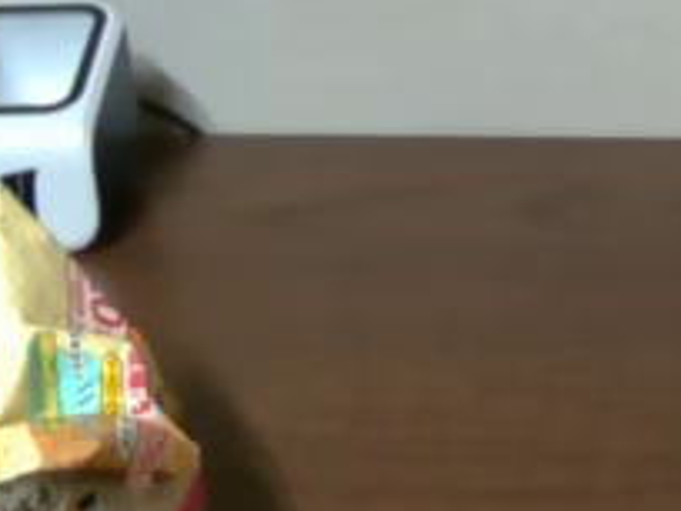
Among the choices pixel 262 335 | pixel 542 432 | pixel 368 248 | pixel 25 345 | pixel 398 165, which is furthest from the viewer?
pixel 398 165

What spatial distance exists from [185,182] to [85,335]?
289mm

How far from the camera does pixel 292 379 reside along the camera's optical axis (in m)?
0.42

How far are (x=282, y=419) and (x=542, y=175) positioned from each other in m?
0.23

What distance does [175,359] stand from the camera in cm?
43.9

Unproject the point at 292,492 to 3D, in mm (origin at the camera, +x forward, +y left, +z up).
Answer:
(362, 15, -79)

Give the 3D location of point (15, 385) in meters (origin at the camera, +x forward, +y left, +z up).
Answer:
(0.284, 0.081, -0.033)

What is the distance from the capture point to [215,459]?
1.254 ft

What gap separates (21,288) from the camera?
30.6cm

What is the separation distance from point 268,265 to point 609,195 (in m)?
0.17

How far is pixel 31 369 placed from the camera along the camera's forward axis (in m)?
0.29

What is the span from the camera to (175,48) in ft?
2.00

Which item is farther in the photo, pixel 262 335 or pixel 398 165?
pixel 398 165

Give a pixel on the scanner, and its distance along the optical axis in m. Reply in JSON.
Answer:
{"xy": [21, 108], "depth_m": 0.505}

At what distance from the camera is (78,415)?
281mm

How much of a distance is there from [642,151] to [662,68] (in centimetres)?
4.5

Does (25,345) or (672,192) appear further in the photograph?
(672,192)

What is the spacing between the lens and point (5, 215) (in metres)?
0.32
